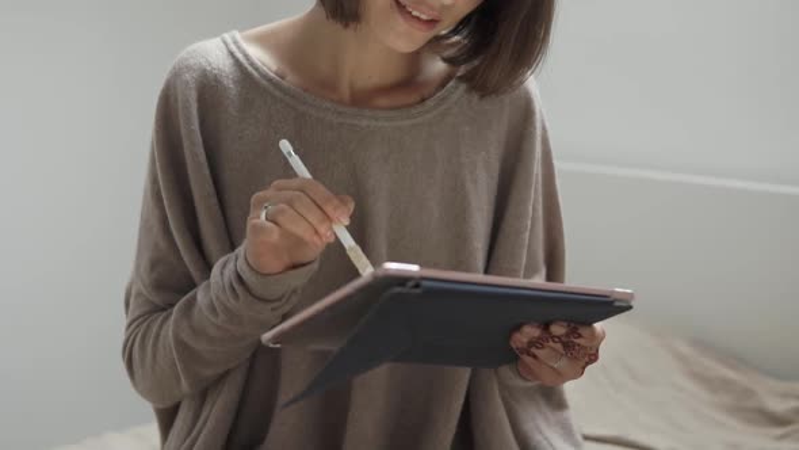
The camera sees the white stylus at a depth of 1.22 m.
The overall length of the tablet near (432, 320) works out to 0.28 m.
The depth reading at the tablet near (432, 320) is 1.19 m.
